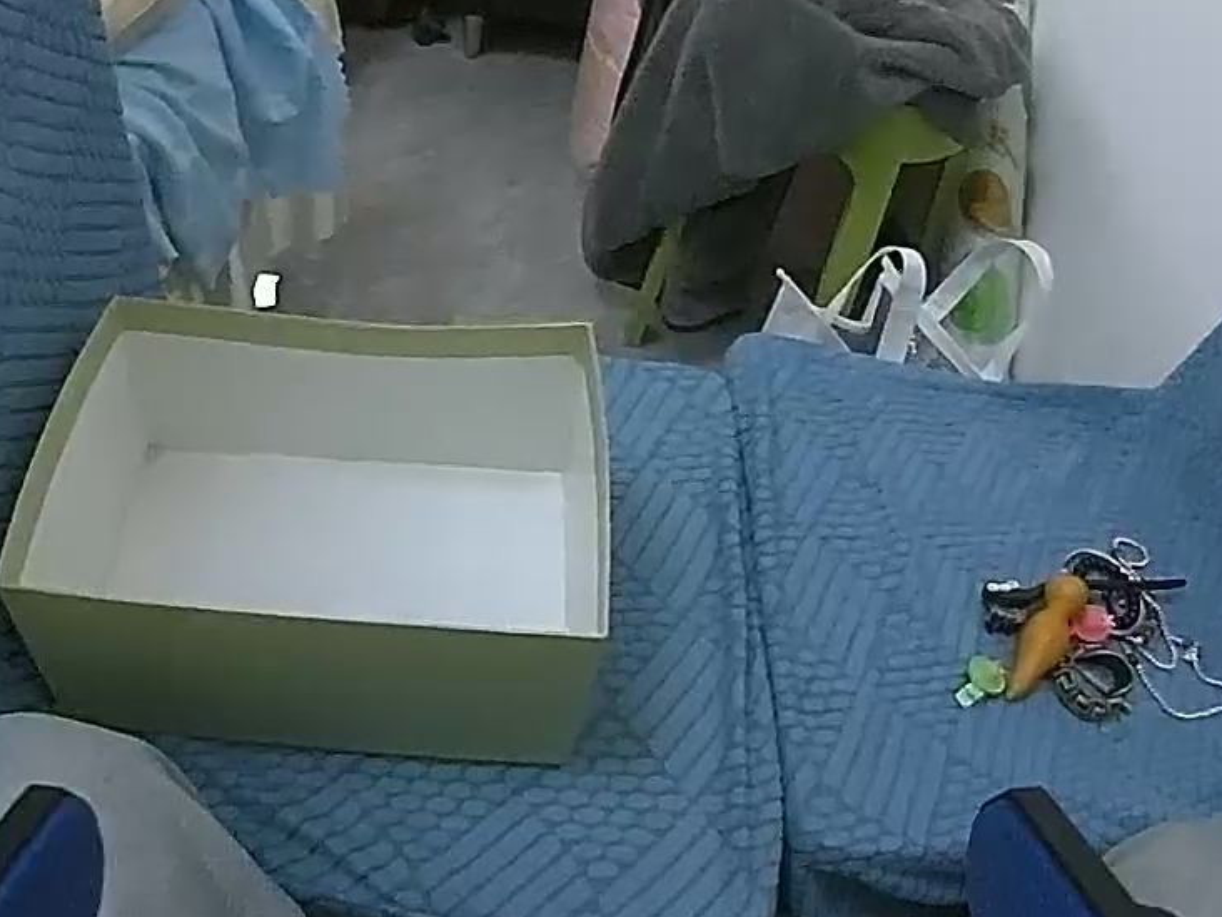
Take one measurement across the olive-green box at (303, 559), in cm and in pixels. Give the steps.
Actual size ≈ 19.9 cm
Endpoints: (294, 744), (317, 320)
Size in pixels = √((317 - 294)² + (744 - 320)²) = 425 px
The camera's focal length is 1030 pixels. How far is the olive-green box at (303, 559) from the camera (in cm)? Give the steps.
Distance = focal length · actual size / size in pixels = 1030 · 19.9 / 425 = 48.2 cm
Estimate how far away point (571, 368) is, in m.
0.496
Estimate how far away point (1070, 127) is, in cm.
97.6
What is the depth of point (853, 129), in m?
0.885
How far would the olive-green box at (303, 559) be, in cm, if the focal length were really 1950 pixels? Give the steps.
Distance = focal length · actual size / size in pixels = 1950 · 19.9 / 425 = 91.3 cm
